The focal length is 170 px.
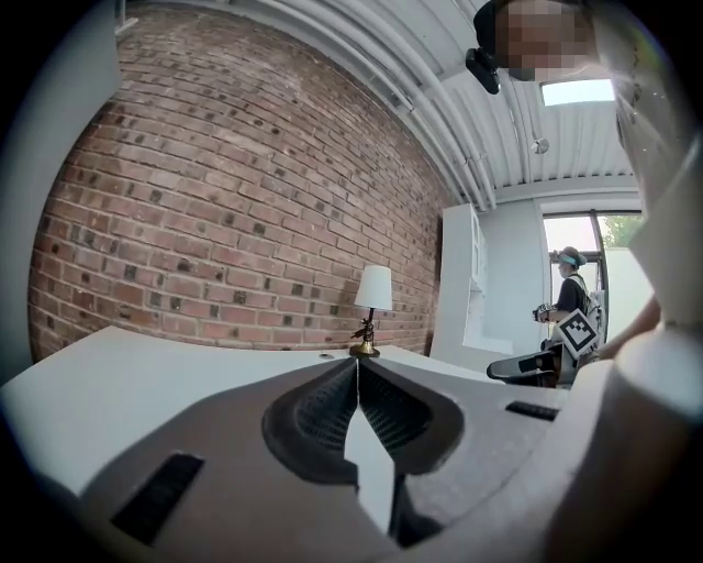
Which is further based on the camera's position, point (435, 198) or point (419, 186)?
point (435, 198)

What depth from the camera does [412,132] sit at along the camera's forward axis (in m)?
1.188

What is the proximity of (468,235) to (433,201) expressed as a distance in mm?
459

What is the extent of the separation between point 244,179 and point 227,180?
0.055 meters

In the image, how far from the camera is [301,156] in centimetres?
57.5

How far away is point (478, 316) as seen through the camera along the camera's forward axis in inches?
57.41

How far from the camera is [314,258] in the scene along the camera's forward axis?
635 mm

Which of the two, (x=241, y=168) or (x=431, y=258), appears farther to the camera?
(x=431, y=258)

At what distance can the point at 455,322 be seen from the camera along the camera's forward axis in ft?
3.636

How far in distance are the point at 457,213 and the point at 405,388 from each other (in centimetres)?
159.9

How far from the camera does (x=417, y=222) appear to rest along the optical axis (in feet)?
3.782

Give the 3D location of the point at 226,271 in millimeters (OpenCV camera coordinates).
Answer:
(-388, -26, 438)

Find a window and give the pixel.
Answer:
[551,234]

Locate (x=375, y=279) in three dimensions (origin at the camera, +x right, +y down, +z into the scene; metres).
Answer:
(0.086, 0.002, 0.643)

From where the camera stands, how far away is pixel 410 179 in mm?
1101

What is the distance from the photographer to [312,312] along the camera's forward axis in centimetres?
63.1

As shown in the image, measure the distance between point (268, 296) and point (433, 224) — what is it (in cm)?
138.3

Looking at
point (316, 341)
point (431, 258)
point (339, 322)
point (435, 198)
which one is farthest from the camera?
point (435, 198)
